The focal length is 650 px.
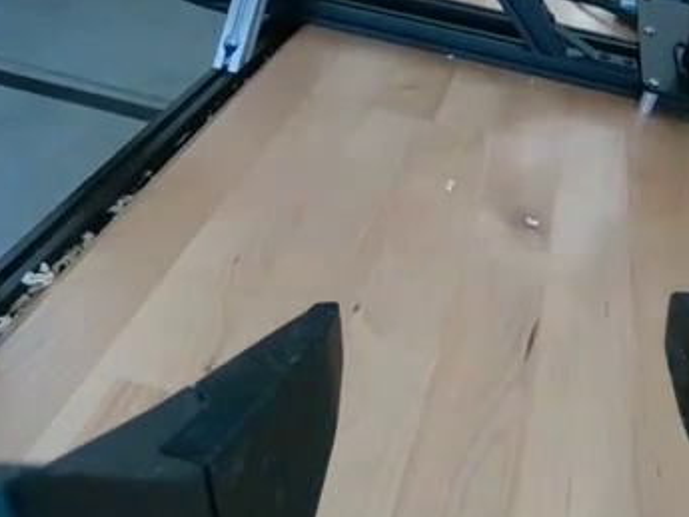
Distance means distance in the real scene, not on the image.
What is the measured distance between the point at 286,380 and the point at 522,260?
0.975 ft

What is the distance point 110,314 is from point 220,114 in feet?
0.59

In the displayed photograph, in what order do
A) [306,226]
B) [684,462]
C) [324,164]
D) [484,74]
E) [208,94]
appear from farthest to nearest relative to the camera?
[484,74] → [208,94] → [324,164] → [306,226] → [684,462]

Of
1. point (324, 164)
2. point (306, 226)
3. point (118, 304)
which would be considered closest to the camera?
point (118, 304)

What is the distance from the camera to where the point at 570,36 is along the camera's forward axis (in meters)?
0.51

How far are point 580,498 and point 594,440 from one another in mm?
30

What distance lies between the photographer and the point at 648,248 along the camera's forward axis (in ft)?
1.21

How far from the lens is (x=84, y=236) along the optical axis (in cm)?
35.8

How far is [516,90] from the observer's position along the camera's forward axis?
1.629 feet

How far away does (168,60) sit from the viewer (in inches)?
78.04

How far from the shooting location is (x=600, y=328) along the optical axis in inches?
12.73

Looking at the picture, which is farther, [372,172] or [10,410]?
[372,172]

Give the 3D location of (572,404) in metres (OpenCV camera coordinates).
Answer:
(0.104, 0.067, 0.290)

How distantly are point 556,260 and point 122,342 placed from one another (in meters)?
0.23

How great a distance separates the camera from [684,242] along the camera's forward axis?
374mm

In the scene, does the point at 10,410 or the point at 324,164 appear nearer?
the point at 10,410

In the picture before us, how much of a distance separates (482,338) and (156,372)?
14.9 cm

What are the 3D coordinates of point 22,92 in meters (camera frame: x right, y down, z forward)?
(-0.840, -0.441, 1.827)

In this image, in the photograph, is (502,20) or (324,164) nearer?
(324,164)

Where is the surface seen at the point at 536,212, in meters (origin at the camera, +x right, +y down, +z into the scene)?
(0.118, -0.028, 0.389)

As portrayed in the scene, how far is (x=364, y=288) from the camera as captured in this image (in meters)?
0.34

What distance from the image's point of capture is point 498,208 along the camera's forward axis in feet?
1.28

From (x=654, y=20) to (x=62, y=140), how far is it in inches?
58.21
